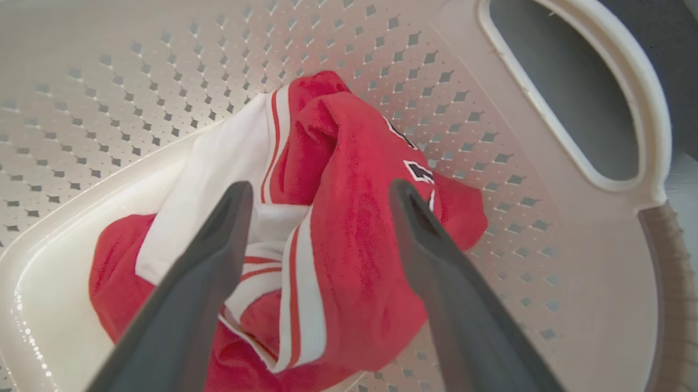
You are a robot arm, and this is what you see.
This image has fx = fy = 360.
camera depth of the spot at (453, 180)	202mm.
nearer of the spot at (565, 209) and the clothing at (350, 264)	The clothing at (350, 264).
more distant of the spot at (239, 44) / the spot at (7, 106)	The spot at (239, 44).
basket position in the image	(90, 60)
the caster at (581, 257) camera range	No caster visible.
